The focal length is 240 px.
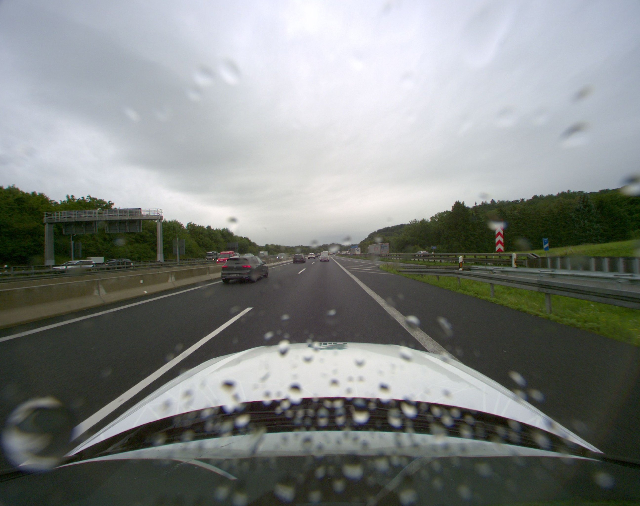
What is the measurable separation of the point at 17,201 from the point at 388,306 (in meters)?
59.1

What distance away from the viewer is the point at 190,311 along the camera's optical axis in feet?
21.4

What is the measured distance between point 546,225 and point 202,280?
94871 millimetres

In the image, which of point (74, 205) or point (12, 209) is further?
point (74, 205)

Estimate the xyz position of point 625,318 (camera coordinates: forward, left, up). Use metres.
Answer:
(5.07, -6.38, -1.40)

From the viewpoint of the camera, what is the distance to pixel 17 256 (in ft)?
109

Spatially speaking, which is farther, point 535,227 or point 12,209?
point 535,227

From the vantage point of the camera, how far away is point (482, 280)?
8.29 metres

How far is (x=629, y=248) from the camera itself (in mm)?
23868

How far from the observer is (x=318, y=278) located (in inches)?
584

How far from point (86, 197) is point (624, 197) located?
149 meters

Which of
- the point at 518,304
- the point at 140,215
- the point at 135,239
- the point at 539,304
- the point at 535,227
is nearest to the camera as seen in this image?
the point at 539,304

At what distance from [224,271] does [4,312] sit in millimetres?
6631

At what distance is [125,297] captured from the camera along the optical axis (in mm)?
8331

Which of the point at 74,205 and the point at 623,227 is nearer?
the point at 74,205

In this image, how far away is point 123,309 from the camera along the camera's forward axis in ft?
22.1

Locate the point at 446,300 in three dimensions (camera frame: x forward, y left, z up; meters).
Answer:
(7.47, -3.81, -1.50)

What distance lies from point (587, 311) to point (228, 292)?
33.8 feet

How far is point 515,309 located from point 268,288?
8753 mm

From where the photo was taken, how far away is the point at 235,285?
37.9ft

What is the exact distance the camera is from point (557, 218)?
7029cm

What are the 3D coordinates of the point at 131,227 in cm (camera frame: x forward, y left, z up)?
(3568, 2878, 356)

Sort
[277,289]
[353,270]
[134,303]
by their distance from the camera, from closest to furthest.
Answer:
[134,303] < [277,289] < [353,270]
